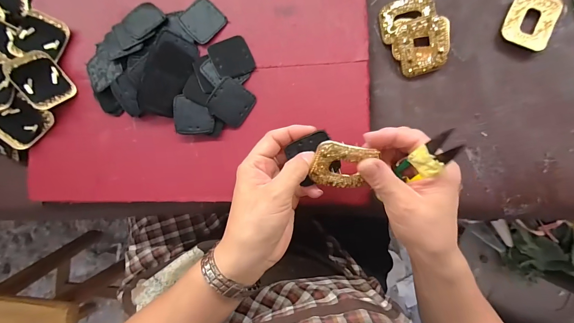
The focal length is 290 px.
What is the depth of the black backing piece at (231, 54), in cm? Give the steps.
Edges: (225, 39), (241, 76)
Actual size ≈ 4.4 cm
Size in the image = sqrt((241 - 225)^2 + (76 - 39)^2) = 40 px
Distance from the camera = focal length * actual size / size in the image = 290 * 4.4 / 40 = 31.9 cm
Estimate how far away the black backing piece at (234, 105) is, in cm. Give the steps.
Edges: (213, 90), (248, 115)
Actual size ≈ 4.7 cm
Size in the image = sqrt((248 - 213)^2 + (115 - 90)^2) = 43 px
Distance from the camera = focal length * actual size / size in the image = 290 * 4.7 / 43 = 31.7 cm
